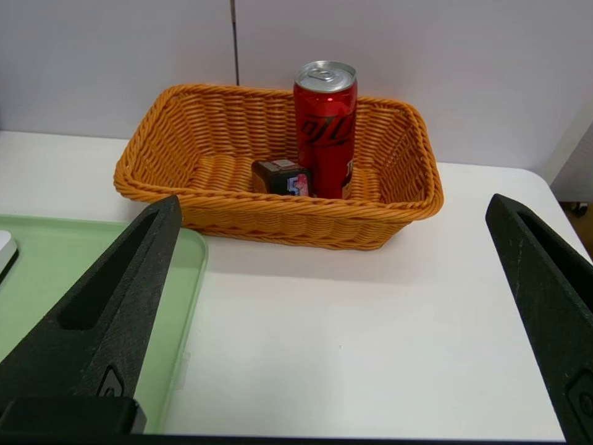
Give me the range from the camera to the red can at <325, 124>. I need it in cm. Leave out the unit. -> 35.1
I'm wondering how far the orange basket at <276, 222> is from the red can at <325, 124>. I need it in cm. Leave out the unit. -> 10.0
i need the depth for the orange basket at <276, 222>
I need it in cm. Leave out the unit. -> 37.9
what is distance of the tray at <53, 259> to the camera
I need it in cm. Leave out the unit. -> 38.8
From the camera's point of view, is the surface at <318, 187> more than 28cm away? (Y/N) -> Y
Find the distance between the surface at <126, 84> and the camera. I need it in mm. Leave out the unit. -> 483
